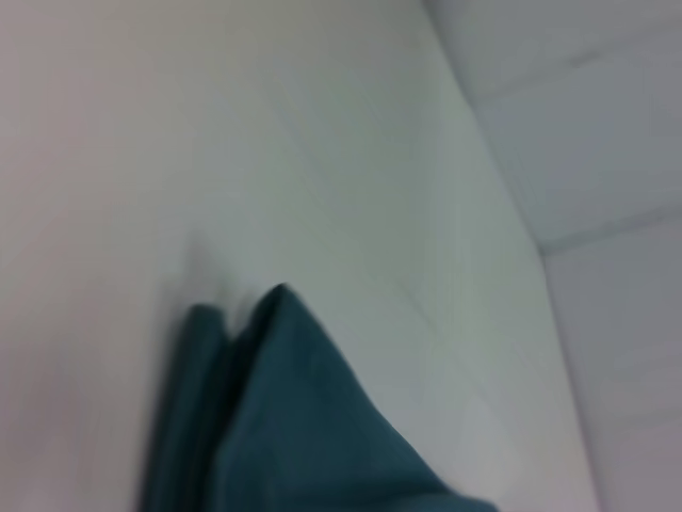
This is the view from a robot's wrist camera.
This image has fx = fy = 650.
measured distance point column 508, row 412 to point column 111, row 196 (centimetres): 51
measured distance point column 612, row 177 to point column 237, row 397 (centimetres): 99
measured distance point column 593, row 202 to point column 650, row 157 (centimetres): 12
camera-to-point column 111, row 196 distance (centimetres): 23
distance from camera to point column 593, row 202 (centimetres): 113
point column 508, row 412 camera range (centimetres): 64
